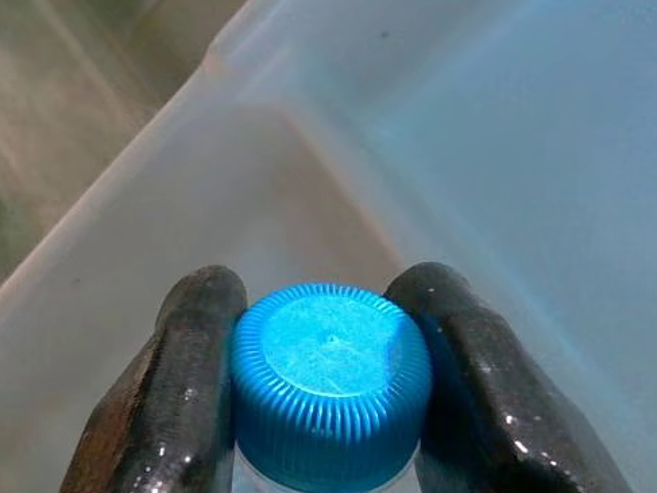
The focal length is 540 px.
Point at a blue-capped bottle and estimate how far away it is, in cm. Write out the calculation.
Pixel: (332, 378)
Opposite edges: (236, 436), (418, 436)
Apparent size = 418 − 236 = 182 px
True size ≈ 2.5 cm
Distance = focal length × true size ÷ apparent size = 540 × 2.5 ÷ 182 = 7.4 cm
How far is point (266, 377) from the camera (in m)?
0.074
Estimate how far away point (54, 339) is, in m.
0.237
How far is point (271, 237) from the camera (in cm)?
20.5
